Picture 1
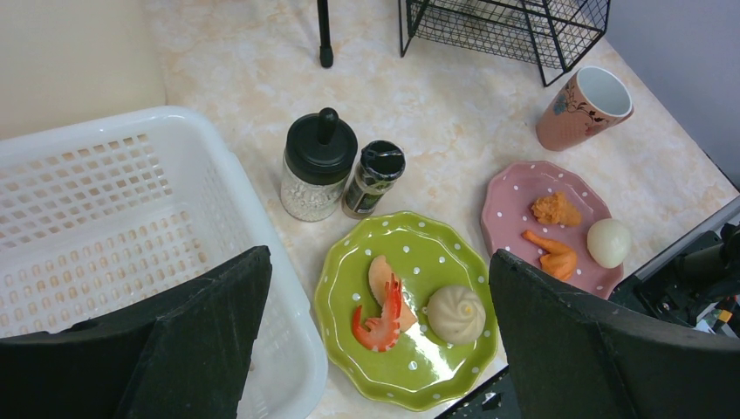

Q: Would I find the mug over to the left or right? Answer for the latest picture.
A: Right.
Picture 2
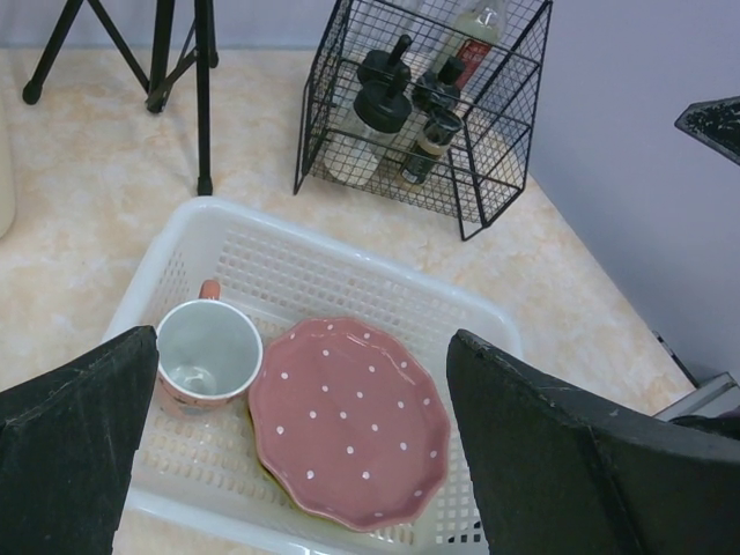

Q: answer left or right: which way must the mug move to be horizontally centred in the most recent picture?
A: Right.
